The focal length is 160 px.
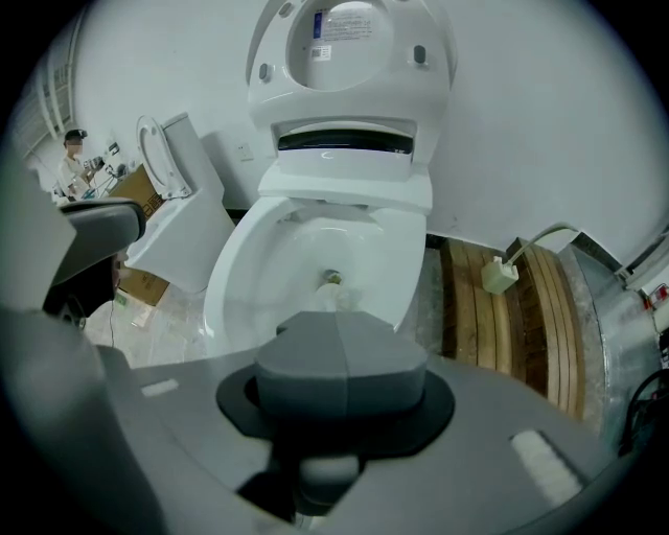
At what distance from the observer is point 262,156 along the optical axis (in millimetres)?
567

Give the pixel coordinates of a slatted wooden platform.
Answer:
(524, 315)

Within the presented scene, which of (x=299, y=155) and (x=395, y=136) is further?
(x=299, y=155)

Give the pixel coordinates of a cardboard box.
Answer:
[142,288]

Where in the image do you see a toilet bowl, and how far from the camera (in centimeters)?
(274, 248), 40.5 centimeters

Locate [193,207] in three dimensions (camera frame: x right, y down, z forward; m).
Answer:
(-0.624, -0.250, 0.524)

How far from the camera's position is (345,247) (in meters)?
0.449

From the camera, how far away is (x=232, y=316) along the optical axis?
236 millimetres

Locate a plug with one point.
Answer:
(493, 274)

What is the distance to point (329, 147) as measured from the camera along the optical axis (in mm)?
274

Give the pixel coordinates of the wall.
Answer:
(543, 105)

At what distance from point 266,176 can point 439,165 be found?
53.8 centimetres

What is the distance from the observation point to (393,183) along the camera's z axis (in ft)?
0.943

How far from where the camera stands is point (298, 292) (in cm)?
44.7

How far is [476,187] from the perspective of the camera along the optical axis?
1.381 feet

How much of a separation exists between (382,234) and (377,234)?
0.040 ft

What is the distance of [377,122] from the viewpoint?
233 millimetres

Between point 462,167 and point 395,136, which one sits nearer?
point 395,136

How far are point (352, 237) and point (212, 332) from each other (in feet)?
1.251

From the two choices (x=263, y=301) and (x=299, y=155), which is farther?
(x=263, y=301)

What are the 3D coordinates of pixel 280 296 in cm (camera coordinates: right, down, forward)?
(-14.9, 8.3, 39.7)

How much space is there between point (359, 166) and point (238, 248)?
0.945 ft
